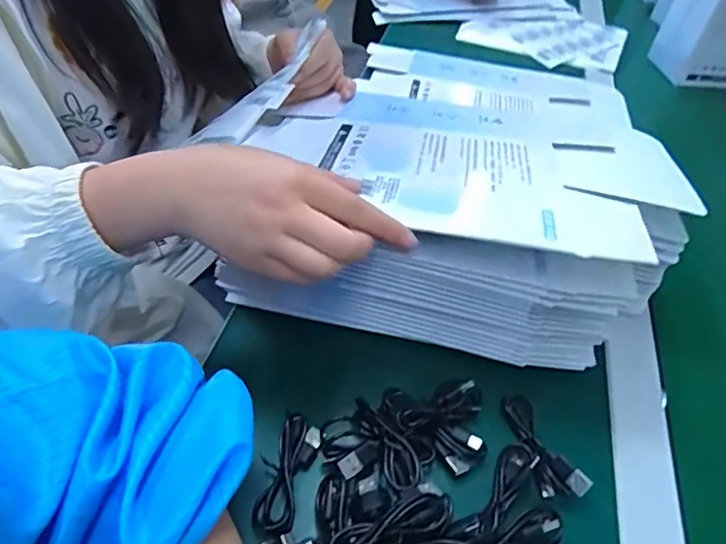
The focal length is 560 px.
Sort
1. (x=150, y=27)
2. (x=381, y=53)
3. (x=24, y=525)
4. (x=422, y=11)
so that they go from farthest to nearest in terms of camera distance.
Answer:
(x=422, y=11) > (x=381, y=53) > (x=150, y=27) > (x=24, y=525)

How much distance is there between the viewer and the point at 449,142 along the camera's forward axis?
0.448m

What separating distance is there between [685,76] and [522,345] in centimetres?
63.2

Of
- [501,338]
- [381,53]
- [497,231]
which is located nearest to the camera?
[497,231]

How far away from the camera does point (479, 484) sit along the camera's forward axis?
369 mm

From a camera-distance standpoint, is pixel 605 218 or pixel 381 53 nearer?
pixel 605 218

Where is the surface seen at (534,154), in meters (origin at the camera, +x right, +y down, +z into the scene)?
(0.138, -0.095, 0.448)

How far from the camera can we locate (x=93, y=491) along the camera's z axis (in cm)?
23.1

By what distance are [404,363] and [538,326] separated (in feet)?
0.330

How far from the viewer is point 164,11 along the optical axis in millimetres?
538

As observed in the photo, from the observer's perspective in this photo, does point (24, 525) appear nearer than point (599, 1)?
Yes

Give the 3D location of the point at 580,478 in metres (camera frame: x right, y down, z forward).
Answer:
(0.139, 0.131, 0.354)

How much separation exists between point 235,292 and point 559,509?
0.280 meters

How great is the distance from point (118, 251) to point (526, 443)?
11.62 inches

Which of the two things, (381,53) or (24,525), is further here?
(381,53)

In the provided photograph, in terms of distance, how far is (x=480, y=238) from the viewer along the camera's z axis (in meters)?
0.347

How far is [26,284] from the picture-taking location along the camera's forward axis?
329mm

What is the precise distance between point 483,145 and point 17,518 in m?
0.383

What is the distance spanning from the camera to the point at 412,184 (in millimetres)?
391

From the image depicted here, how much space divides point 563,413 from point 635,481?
0.061 meters

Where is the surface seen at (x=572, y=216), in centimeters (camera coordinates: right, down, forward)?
(14.0, -3.7, 37.1)

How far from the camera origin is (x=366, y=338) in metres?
0.433

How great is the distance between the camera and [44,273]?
1.081 ft
